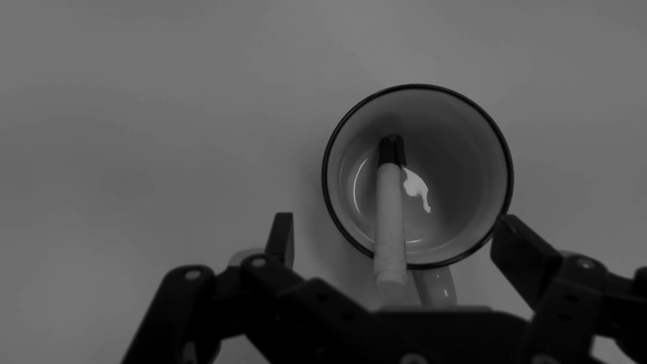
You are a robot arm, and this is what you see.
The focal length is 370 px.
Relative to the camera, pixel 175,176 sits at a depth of 28.9 cm.
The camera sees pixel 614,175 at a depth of 25.5 cm.
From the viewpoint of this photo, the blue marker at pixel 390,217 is 18.6 cm away.
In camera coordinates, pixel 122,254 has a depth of 28.5 cm.
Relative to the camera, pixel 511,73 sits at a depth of 27.1 cm.
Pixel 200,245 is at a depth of 27.9 cm.
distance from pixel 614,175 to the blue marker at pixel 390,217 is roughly 18.1 cm
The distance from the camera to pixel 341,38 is 28.9 cm.
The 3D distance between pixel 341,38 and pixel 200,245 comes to 19.2 cm.
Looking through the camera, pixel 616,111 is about 26.0 cm away.
